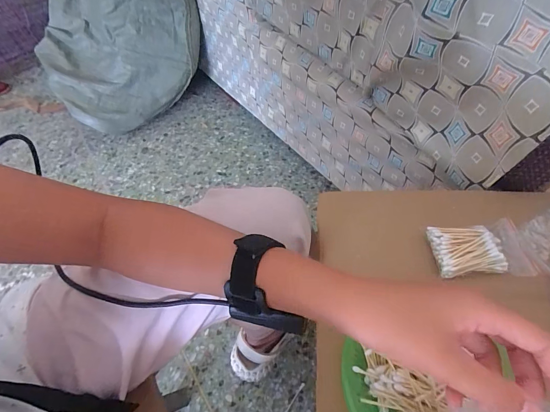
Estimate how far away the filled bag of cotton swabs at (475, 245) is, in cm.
37.3
